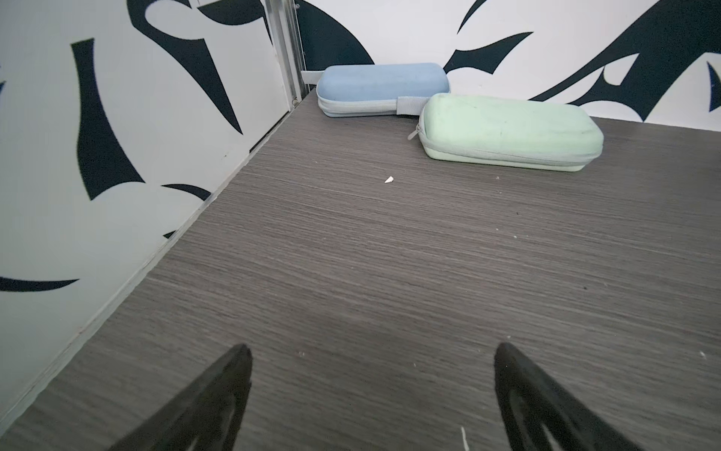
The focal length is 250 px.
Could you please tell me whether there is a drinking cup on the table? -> No, there is no drinking cup on the table.
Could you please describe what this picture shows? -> Two zippered cases, one pale blue and one pale green, lie near the back of a dark wood-grain surface bordered by white panels with black designs, with dark gripper fingers in the foreground.
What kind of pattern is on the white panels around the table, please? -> The white panels have bold, curving black shapes on them.
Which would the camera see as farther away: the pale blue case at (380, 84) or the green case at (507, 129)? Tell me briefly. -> The pale blue case is farther.
